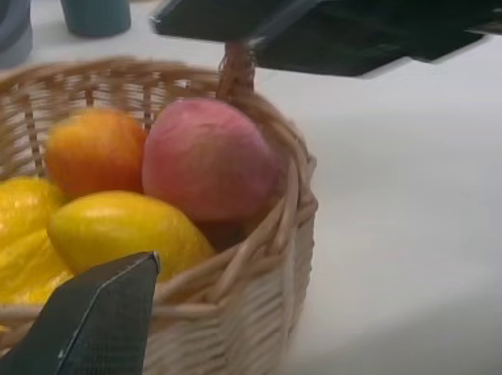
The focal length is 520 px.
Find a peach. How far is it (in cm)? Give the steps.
Location: (213, 165)
Opposite edges: (151, 128), (271, 196)
Size in pixels = √((271 − 151)² + (196 − 128)²) = 138 px
True size ≈ 6.2 cm
Depth = focal length × true size / size in pixels = 520 × 6.2 / 138 = 23.4 cm
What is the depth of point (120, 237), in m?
0.19
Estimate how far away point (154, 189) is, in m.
0.23
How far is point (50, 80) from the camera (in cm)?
28.2
